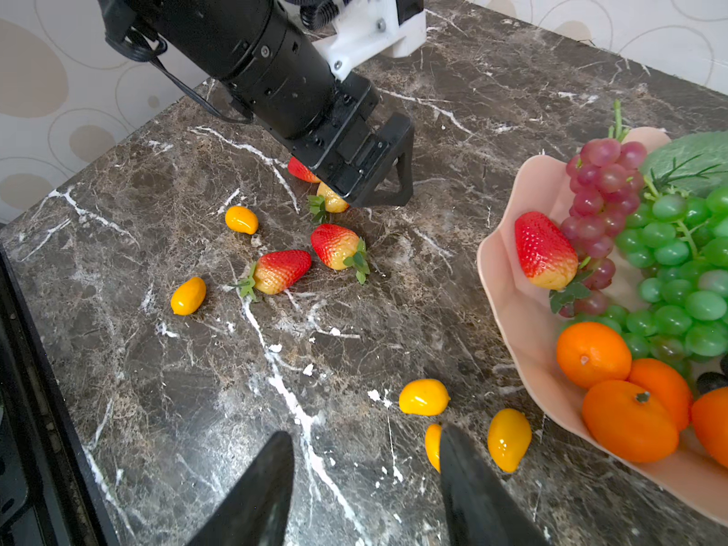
If grasping right here misses the strawberry at [545, 250], was the gripper too far to the left or right in the camera view? left
If the wrist turned the camera toward the pink fruit bowl at [503, 292], would it be turning left or right? right
